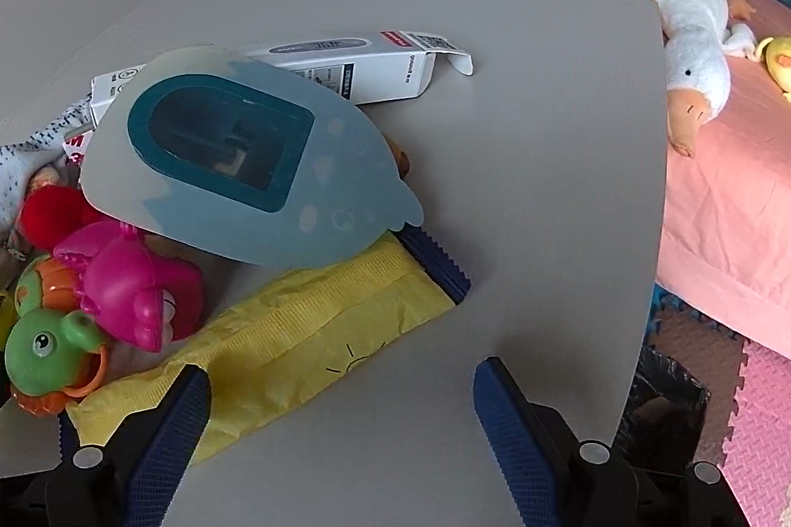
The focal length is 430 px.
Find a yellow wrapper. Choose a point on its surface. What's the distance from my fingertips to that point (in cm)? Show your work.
Where the fingertips would meet: at (345, 376), depth: about 12.9 cm
Yellow wrapper: at (281, 344), depth: about 12.6 cm
Forward = object depth - fingertip depth = 12.6 - 12.9 = -0.3 cm
Right of the fingertips: about -1.9 cm
Down from the fingertips: about -1.1 cm
Distance = sqrt(forward^2 + right^2 + down^2) = sqrt((-0.3)^2 + (-1.9)^2 + (-1.1)^2) = 2.2 cm
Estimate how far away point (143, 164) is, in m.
0.113
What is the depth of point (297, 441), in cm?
12.3
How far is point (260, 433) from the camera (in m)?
0.126
